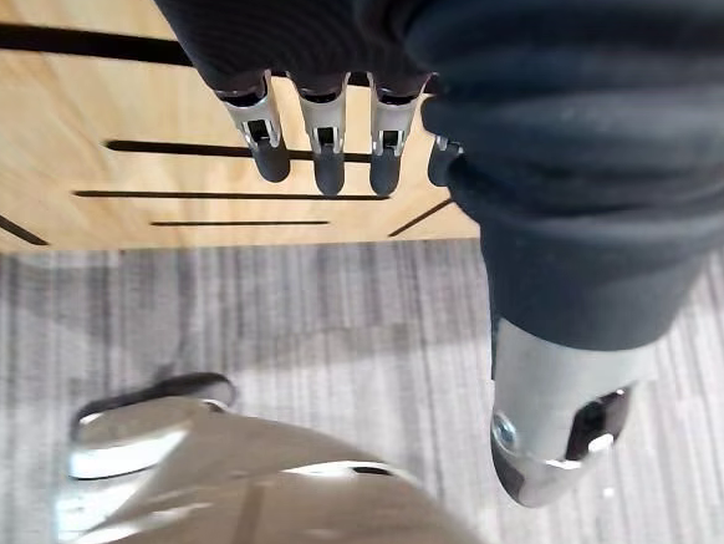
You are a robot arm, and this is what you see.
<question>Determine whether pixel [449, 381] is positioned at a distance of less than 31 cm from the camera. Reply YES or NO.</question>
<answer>NO</answer>
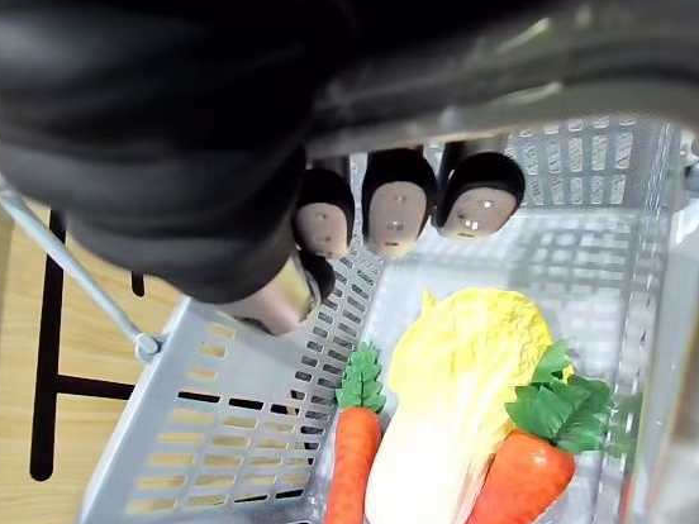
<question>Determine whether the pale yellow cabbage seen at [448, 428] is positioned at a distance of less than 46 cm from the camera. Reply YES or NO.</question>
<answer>YES</answer>
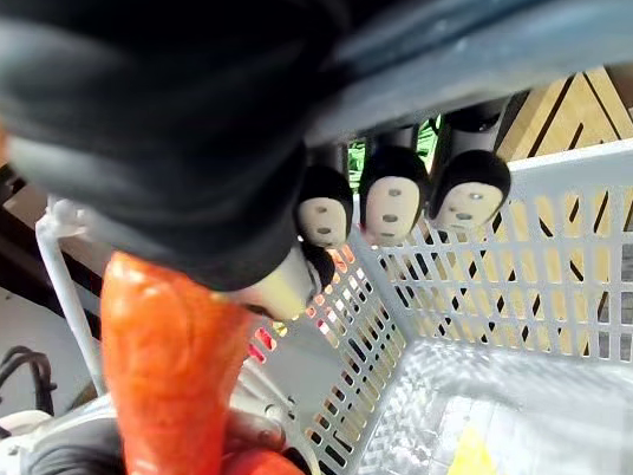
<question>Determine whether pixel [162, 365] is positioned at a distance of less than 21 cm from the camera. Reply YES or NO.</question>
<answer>YES</answer>
